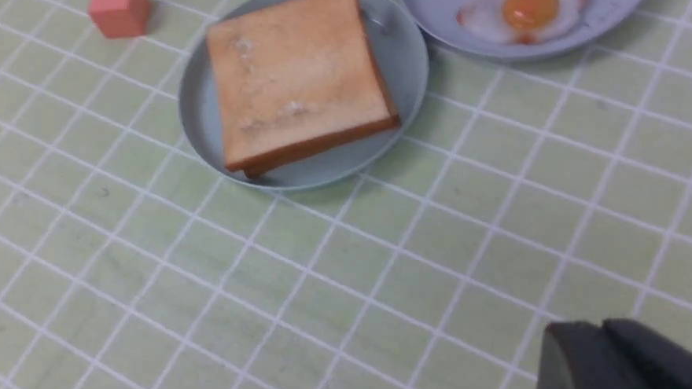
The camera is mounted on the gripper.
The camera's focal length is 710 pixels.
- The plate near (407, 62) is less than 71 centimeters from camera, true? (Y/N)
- Y
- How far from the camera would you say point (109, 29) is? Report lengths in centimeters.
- roughly 60.6 centimeters
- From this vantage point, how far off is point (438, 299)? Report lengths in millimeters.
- roughly 458 millimeters
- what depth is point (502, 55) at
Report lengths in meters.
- roughly 0.511 meters
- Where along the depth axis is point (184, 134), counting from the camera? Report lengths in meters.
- roughly 0.557 meters
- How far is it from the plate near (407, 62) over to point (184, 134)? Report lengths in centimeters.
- roughly 18.2 centimeters
